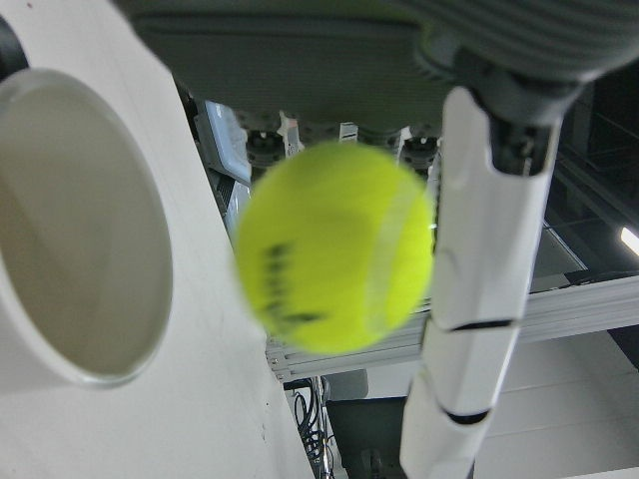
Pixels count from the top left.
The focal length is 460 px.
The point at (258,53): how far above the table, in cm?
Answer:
15.5 cm
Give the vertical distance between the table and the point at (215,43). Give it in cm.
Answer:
14.8 cm
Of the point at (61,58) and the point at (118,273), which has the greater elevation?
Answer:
The point at (118,273)
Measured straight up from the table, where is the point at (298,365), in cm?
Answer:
4.3 cm
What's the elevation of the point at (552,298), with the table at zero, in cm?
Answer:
38.9 cm
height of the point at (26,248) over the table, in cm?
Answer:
3.6 cm
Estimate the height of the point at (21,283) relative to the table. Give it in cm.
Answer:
3.5 cm
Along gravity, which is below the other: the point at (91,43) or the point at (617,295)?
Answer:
The point at (91,43)
